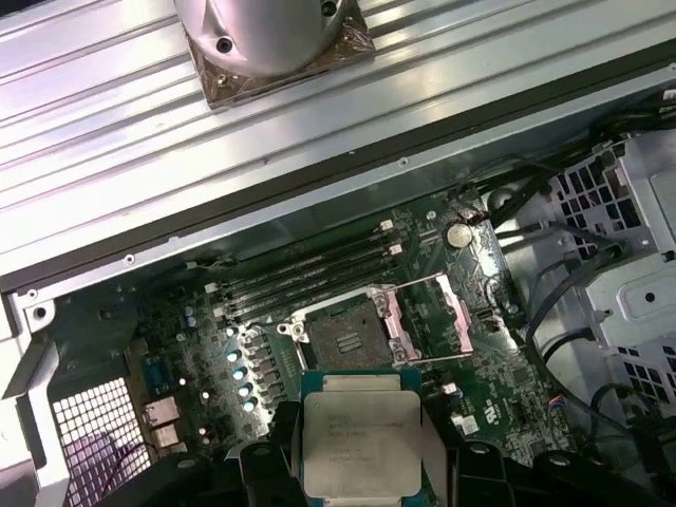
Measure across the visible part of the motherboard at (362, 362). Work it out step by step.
True size ≈ 28.3 cm
Opposite edges: (180, 414), (524, 316)
Size in the image = √((524 − 180)² + (414 − 316)²) = 358 px
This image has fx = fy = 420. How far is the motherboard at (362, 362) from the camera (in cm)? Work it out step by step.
Depth = focal length × true size ÷ size in the image = 420 × 28.3 ÷ 358 = 33.2 cm
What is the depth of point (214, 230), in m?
0.20
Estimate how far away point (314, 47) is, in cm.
35.6
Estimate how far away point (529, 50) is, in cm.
37.7
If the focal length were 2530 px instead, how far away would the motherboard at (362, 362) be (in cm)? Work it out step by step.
Depth = focal length × true size ÷ size in the image = 2530 × 28.3 ÷ 358 = 200.0 cm
